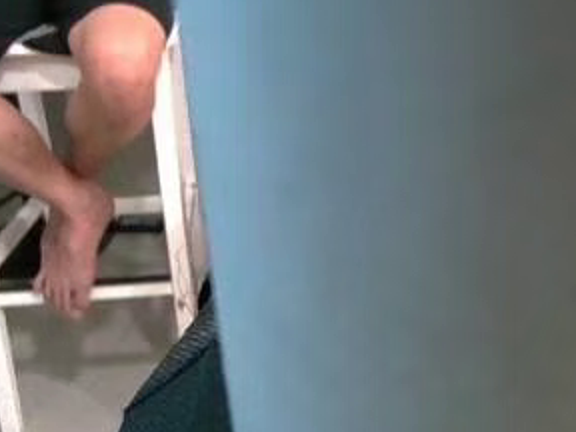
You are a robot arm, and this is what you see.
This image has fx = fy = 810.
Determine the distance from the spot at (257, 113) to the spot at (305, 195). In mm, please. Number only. 6
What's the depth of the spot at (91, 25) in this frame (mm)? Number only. 1244
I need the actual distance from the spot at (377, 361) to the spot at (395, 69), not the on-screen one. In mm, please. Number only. 20
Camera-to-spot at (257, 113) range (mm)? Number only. 51
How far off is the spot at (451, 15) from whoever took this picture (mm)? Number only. 41
